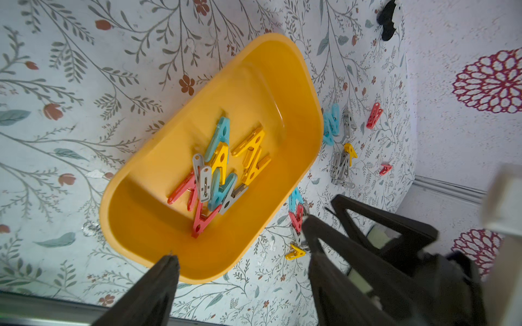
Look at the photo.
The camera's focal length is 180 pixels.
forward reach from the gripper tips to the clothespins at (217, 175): 14 centimetres
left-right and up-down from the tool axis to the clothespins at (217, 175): left 4 centimetres, down 3 centimetres
